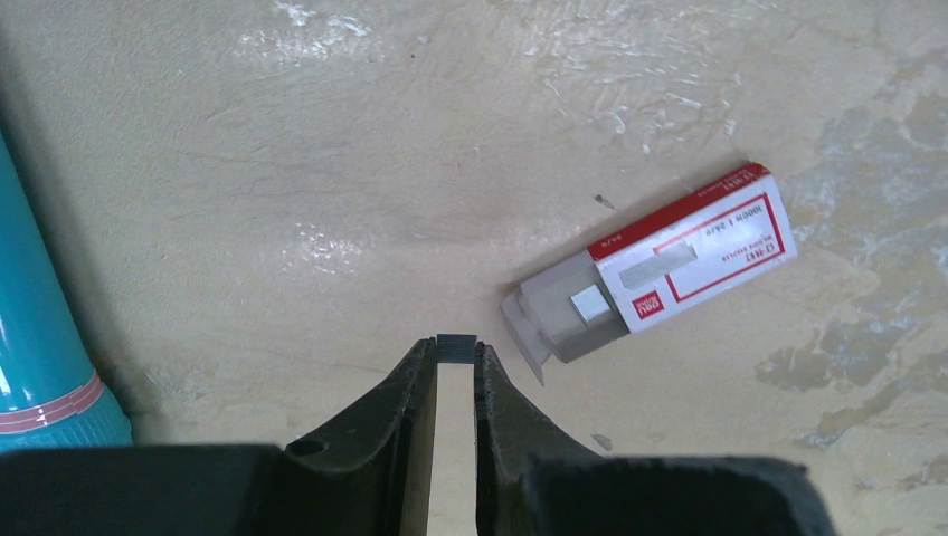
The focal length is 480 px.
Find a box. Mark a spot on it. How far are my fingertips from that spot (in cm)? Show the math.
Where the fingertips would meet: pixel (455, 351), depth ≈ 14.8 cm
Box: pixel (716, 239), depth ≈ 17.3 cm
Ahead = object depth - fingertip depth = 17.3 - 14.8 = 2.5 cm
Right of the fingertips ≈ 9.3 cm
Down from the fingertips ≈ -3.6 cm
Straight-line distance = √(ahead² + right² + down²) = √(2.5² + 9.3² + (-3.6)²) = 10.3 cm
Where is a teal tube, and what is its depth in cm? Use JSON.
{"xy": [60, 412], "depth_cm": 17.9}
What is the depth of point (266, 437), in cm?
23.0
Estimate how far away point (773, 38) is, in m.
0.16
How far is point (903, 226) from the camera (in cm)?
18.8
